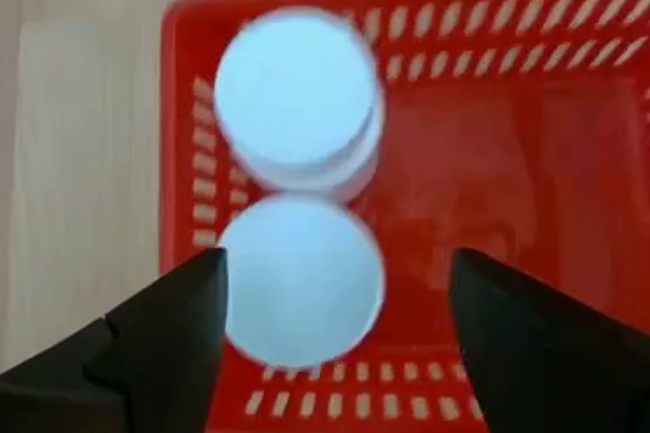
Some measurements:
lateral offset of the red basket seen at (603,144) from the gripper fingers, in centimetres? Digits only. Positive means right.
+9.3

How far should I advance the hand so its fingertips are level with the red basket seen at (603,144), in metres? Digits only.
0.070

